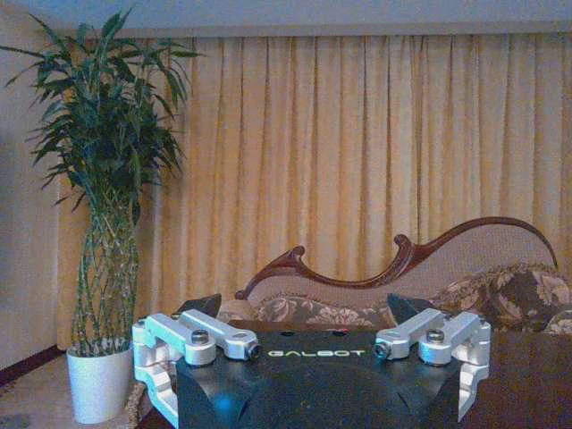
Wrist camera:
Query: What is the distance between the camera and the spot at pixel (206, 21) (metres)?
Result: 2.26
Query: Estimate depth: the spot at pixel (192, 259). Answer in metres.
Result: 2.54
Query: what depth is the spot at pixel (424, 104) at
Answer in metres.
Result: 2.44
Query: Range to the spot at pixel (172, 36) (metres)?
Result: 2.45
Query: Could you tell me how far apart the spot at pixel (181, 73) and the spot at pixel (394, 149) really are (metres)?
Result: 1.62
Query: How far does the camera sit from the spot at pixel (394, 149) (metres)?
Result: 2.41
Query: Could you estimate how far the spot at pixel (181, 73) is from the camera (metres)?
Result: 2.56
